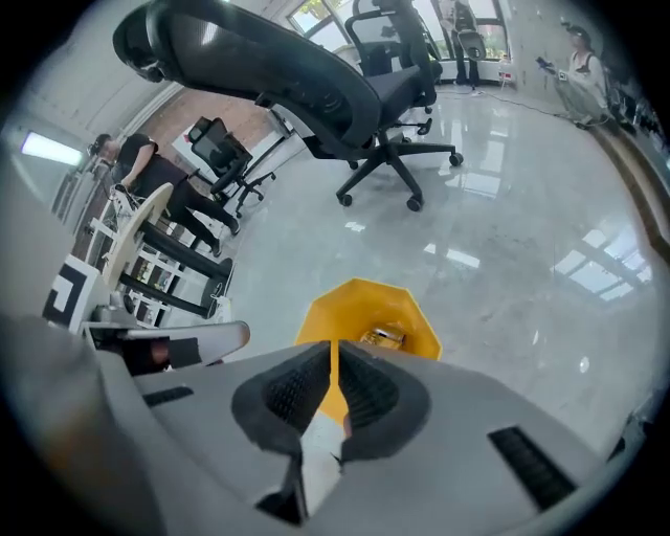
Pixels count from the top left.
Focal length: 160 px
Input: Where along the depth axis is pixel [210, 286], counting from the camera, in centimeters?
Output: 119.1 cm.
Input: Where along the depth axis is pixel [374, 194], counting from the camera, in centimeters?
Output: 75.1 cm.
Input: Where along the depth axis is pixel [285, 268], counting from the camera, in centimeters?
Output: 81.1 cm.
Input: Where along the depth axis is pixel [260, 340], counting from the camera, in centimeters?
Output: 67.1 cm.
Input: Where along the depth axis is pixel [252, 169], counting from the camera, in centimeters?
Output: 291.6 cm.
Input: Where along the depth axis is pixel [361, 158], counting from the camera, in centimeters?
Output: 50.0 cm.
